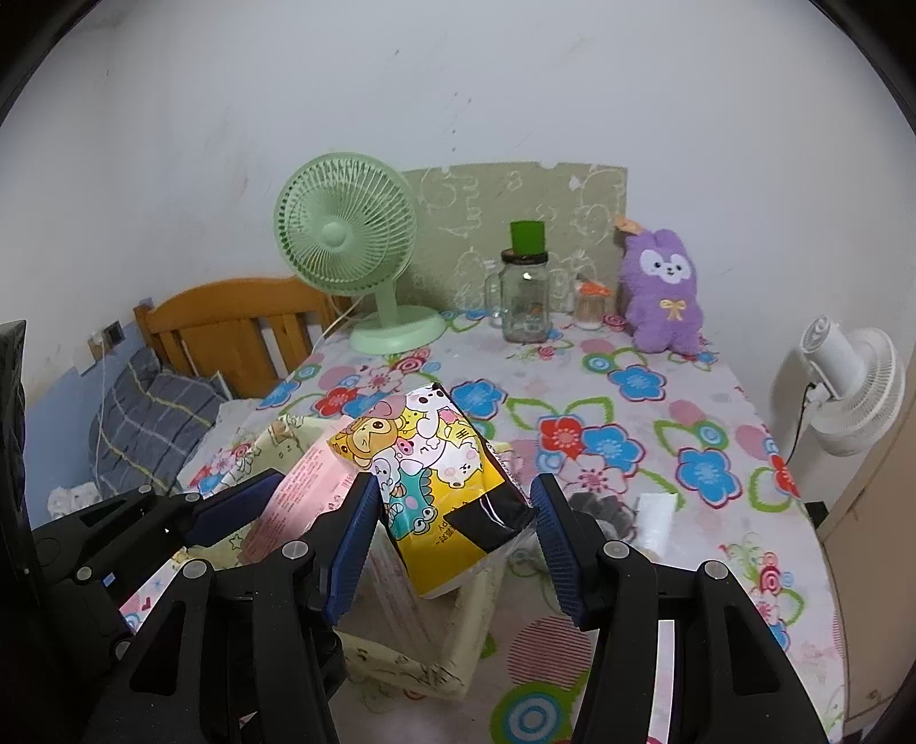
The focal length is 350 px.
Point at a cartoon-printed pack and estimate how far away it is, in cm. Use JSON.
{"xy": [456, 510], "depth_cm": 10.6}
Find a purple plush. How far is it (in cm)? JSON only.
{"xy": [656, 272], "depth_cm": 46.1}
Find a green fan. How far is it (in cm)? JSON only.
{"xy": [344, 218], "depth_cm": 39.9}
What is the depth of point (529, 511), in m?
0.105
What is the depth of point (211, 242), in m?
0.704
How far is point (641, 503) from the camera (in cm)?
26.0
